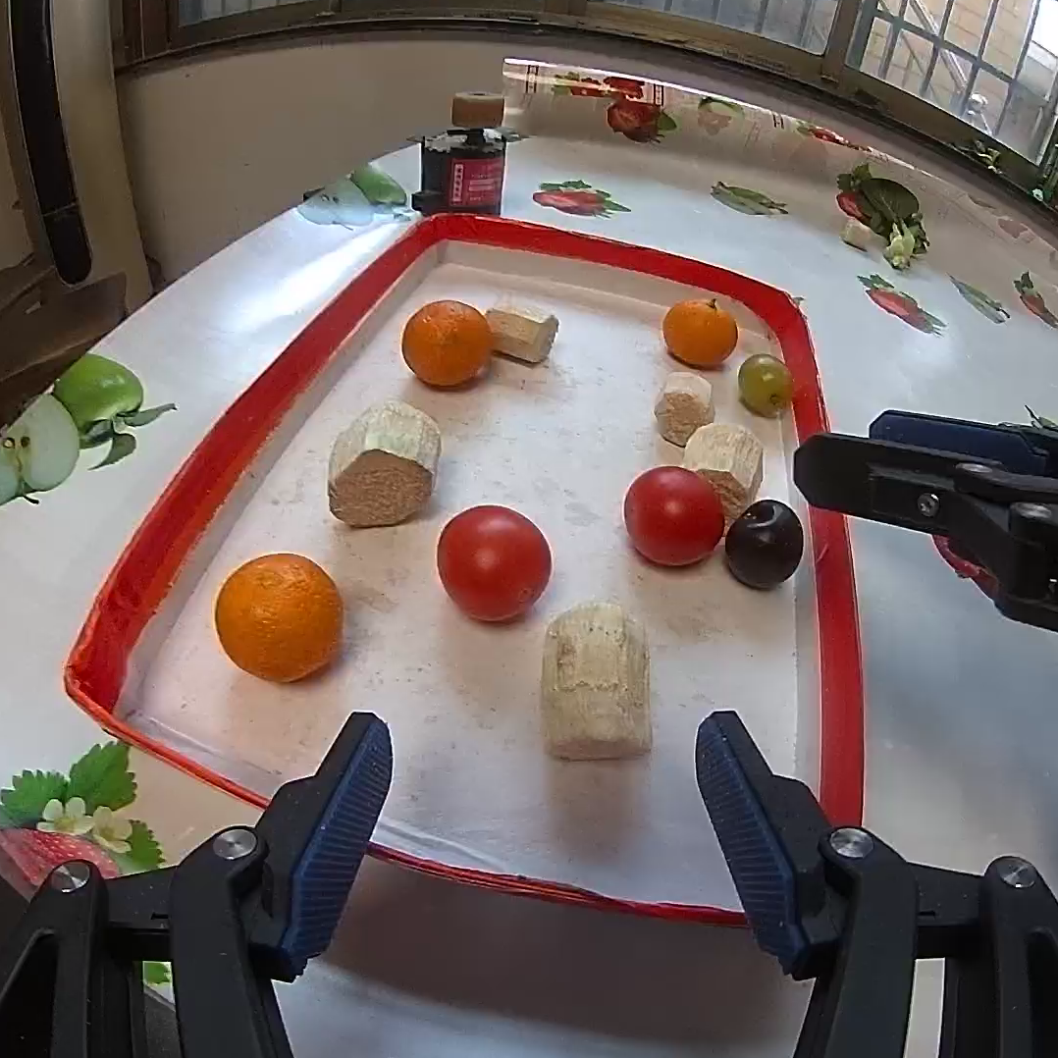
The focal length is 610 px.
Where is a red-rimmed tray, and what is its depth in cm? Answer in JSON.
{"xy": [618, 837], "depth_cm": 14.3}
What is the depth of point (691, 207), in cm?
43.4
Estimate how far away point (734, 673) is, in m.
0.18
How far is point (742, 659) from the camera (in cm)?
18.0
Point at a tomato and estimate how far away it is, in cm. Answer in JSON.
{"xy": [493, 554], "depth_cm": 15.9}
